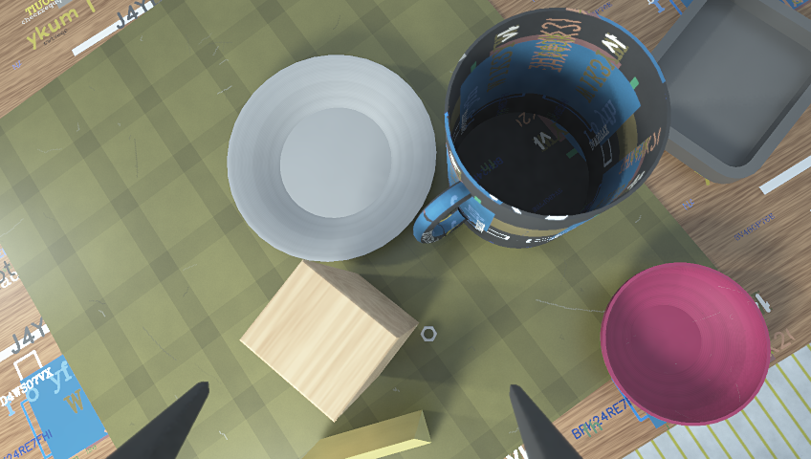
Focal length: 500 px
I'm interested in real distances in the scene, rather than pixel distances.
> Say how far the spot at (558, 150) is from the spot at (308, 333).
21.4 centimeters
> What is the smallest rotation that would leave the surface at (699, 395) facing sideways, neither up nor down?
52 degrees
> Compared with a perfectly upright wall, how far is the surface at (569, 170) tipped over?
90 degrees
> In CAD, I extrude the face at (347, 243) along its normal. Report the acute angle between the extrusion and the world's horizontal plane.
60 degrees
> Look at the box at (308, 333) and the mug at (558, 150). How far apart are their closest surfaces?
4.0 centimeters
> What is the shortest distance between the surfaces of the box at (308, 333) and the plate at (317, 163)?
0.9 centimeters
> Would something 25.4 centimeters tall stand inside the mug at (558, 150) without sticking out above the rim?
no
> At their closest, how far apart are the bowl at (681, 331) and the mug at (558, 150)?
4.5 centimeters
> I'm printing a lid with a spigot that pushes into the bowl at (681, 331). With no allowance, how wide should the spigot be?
9.0 centimeters
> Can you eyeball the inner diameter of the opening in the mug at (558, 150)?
9.3 centimeters
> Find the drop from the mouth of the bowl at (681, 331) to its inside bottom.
2.7 centimeters
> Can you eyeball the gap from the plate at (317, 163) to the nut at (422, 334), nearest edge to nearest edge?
6.0 centimeters
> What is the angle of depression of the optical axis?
81 degrees
